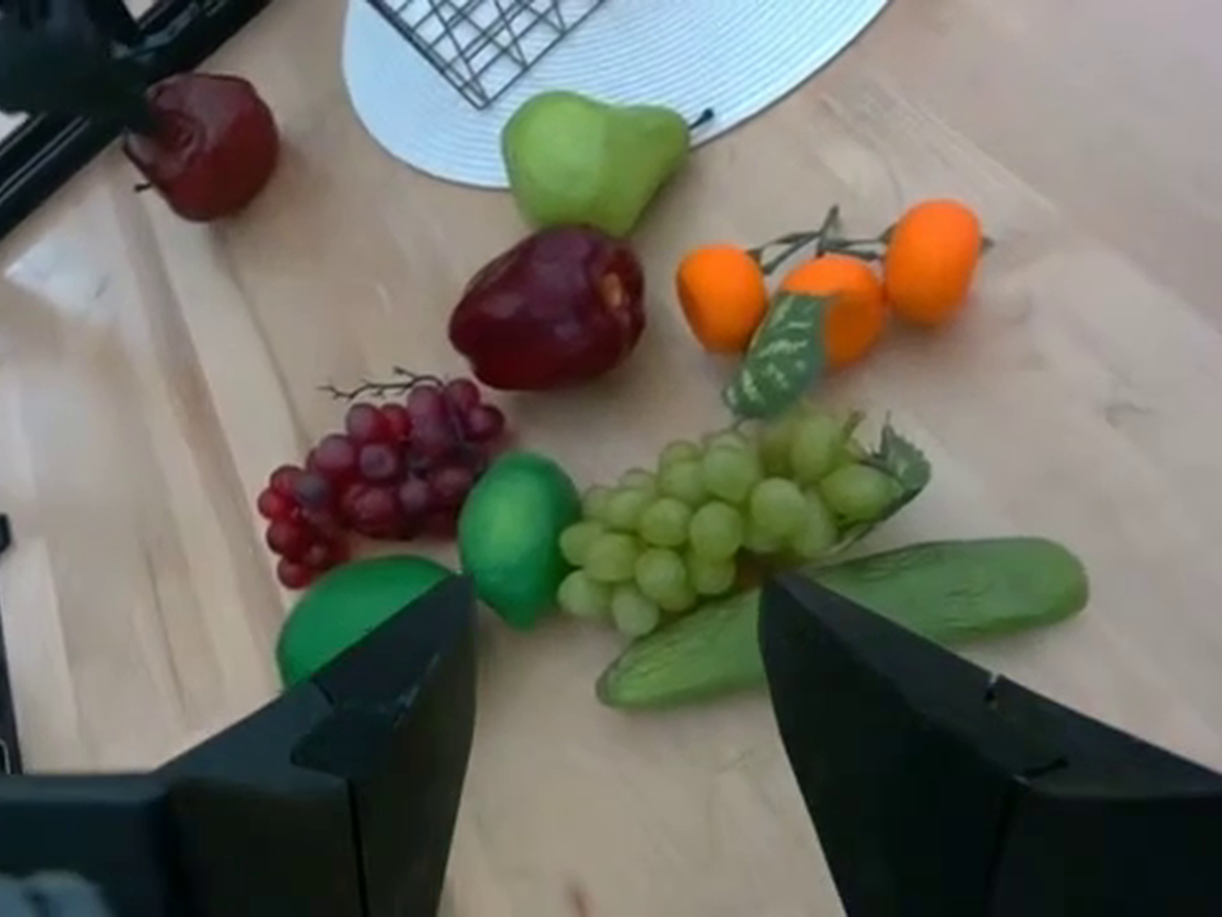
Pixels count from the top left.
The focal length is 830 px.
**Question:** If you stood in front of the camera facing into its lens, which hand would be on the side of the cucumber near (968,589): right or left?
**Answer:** Left.

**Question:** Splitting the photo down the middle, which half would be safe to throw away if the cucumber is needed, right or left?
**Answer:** Left.

